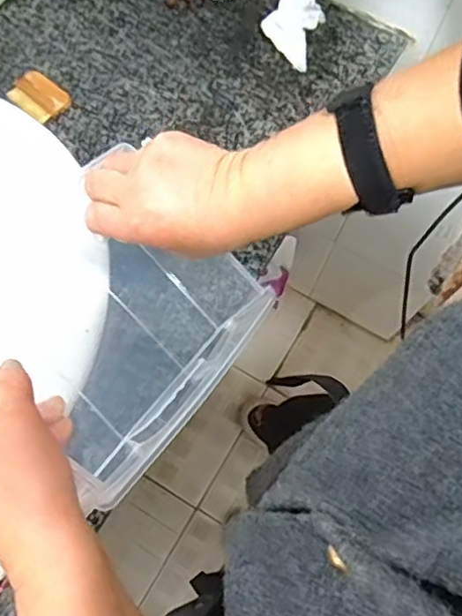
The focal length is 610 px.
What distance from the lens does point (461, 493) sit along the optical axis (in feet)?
0.68

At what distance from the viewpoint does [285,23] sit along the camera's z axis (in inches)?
26.50

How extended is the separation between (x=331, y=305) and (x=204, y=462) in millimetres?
449

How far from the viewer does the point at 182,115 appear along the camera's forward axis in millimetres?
651

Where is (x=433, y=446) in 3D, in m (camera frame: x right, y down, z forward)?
(0.075, 0.051, 0.229)

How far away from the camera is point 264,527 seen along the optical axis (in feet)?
0.96

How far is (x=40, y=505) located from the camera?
280 millimetres

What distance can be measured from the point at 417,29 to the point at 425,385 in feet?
1.82

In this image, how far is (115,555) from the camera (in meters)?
1.21

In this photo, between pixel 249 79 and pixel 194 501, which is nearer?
pixel 249 79

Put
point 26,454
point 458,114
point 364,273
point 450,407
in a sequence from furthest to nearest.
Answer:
point 364,273, point 458,114, point 26,454, point 450,407

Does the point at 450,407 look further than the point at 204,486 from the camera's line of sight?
No

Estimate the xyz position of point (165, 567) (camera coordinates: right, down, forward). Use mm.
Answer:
(-132, 525, 1210)

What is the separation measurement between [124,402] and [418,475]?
1.167ft

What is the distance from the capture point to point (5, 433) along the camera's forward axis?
11.22 inches

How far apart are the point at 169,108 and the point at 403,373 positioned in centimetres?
46.9

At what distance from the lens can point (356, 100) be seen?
359 mm

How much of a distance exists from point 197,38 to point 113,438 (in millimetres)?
479

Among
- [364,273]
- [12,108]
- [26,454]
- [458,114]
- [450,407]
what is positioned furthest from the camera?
[364,273]

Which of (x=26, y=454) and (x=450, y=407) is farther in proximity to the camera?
(x=26, y=454)

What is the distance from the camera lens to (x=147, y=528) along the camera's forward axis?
123.1 cm

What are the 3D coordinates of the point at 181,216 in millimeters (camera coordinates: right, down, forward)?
(-32, -58, 396)

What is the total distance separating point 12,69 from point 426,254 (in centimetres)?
68.7
